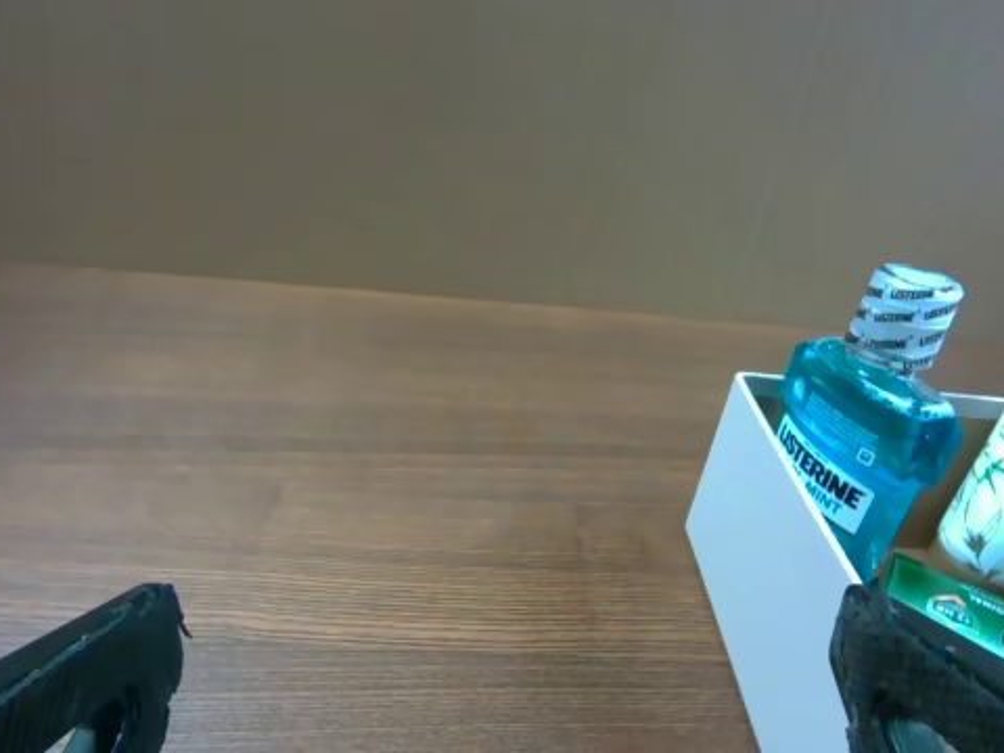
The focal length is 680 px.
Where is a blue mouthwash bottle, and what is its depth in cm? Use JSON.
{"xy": [871, 427], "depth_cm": 25.9}
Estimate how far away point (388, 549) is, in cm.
34.0
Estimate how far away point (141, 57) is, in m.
0.50
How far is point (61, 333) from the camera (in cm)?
48.3
